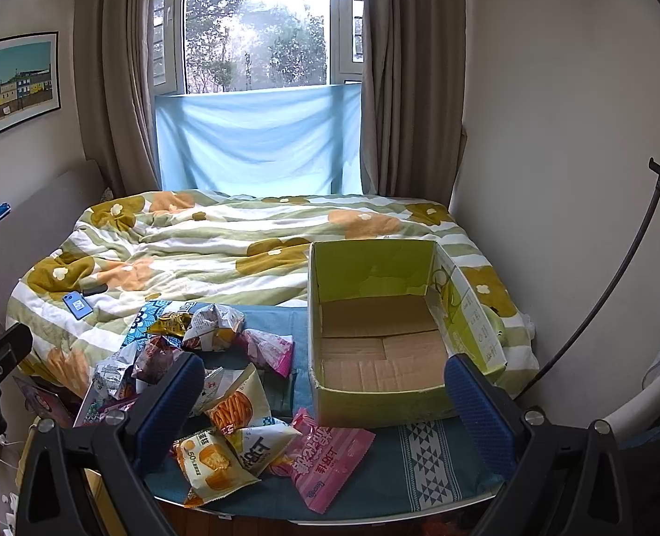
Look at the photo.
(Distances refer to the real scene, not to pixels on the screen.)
Pixel (348, 506) lies at a distance from pixel (226, 171) of about 1.59 meters.
Of pixel (246, 91) and pixel (392, 473), the one sitting further away is pixel (246, 91).
The camera sees pixel (275, 155) at a depth of 1.45 meters.
From the viewpoint of this photo, pixel (269, 496) is 0.26 meters away.
Relative to the camera, pixel (348, 506) sits at a depth of 0.25 meters.
